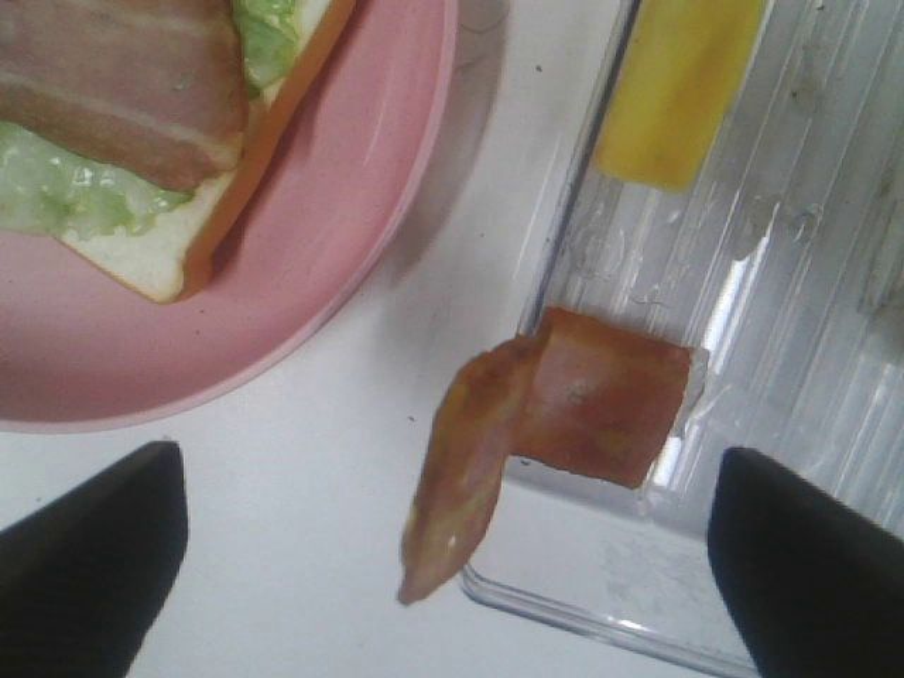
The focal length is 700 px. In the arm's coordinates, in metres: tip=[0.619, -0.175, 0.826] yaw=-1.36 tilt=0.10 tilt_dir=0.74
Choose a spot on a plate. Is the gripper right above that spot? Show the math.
Plate: at (95, 359)
Going straight down, the gripper lands at: (453, 496)
Gap right in the image ≈ -0.099 m
Gap up in the image ≈ -0.003 m
Image right, in the arm's axes = (cos(yaw), sin(yaw)) = (cos(-1.36), sin(-1.36)) = (0.209, -0.978)
Image up, in the arm's axes = (-sin(yaw), cos(yaw)) = (0.978, 0.209)
Move = gap right × image right + gap up × image up = -0.099 × (0.209, -0.978) + (-0.003) × (0.978, 0.209) = (-0.024, 0.096) m
Target = tip + move = (0.619, -0.175) + (-0.024, 0.096) = (0.595, -0.079) m
Distance to move = √((-0.024)² + 0.096²) = 0.099 m
Lined up (within 0.02 m)? 0.099 ≥ 0.02, so no
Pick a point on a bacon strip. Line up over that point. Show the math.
Bacon strip: at (133, 84)
Going straight down, the gripper lands at: (453, 496)
Gap right in the image ≈ -0.076 m
Gap up in the image ≈ 0.067 m
Image right, in the arm's axes = (cos(yaw), sin(yaw)) = (cos(-1.36), sin(-1.36)) = (0.209, -0.978)
Image up, in the arm's axes = (-sin(yaw), cos(yaw)) = (0.978, 0.209)
Move = gap right × image right + gap up × image up = -0.076 × (0.209, -0.978) + 0.067 × (0.978, 0.209) = (0.050, 0.088) m
Target = tip + move = (0.619, -0.175) + (0.050, 0.088) = (0.669, -0.087) m
Distance to move = √(0.050² + 0.088²) = 0.101 m
Lined up already (within 0.02 m)? 0.101 ≥ 0.02, so no
